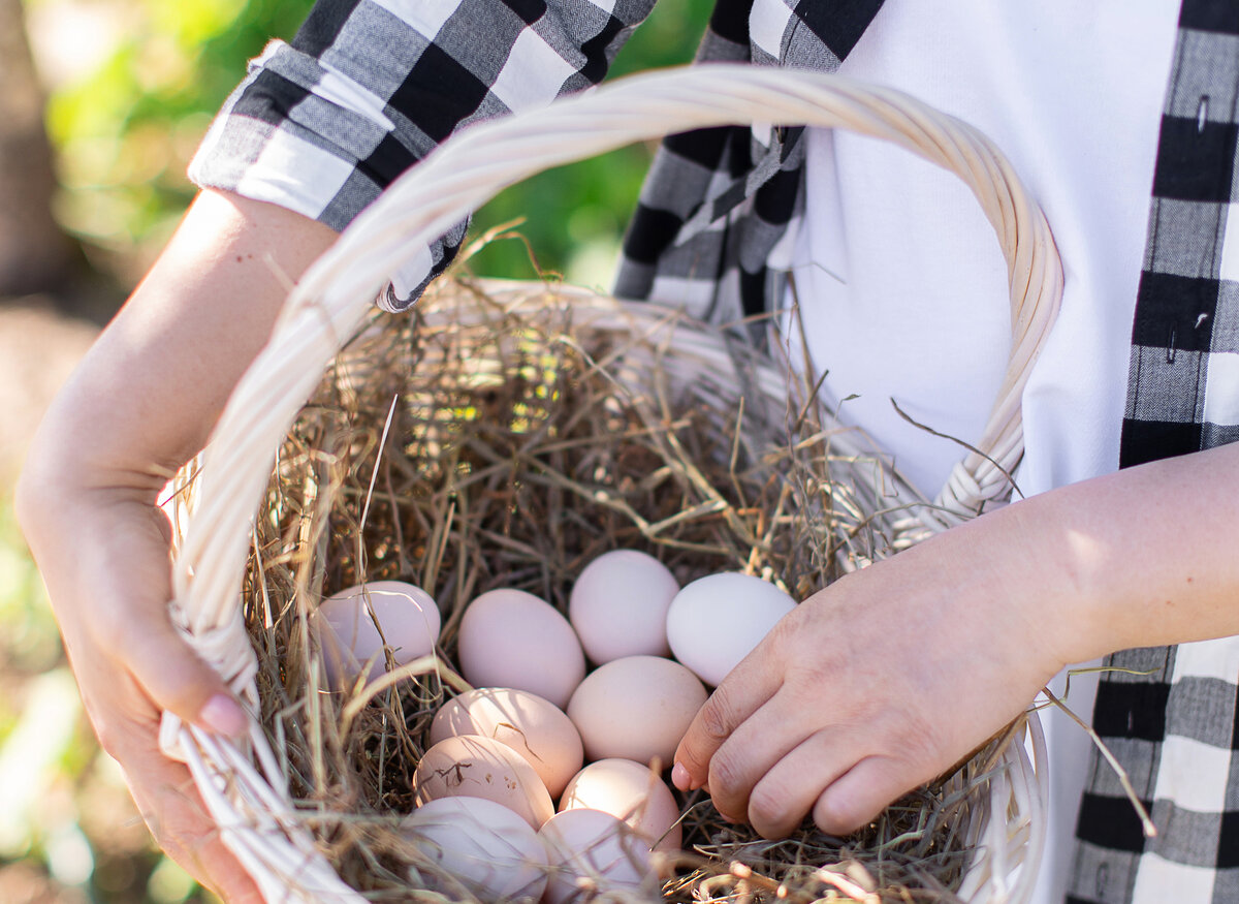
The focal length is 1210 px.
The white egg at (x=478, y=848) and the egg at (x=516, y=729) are 6.4 centimetres apart.
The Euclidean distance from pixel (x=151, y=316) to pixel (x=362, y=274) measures 9.6 centimetres.
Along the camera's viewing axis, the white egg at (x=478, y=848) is 40.1 centimetres out.
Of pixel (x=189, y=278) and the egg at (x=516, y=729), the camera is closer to pixel (x=189, y=278).
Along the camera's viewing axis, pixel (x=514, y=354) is 59.9 centimetres out.
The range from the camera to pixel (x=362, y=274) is 33.0 centimetres.
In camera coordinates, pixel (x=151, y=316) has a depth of 38.4 centimetres.
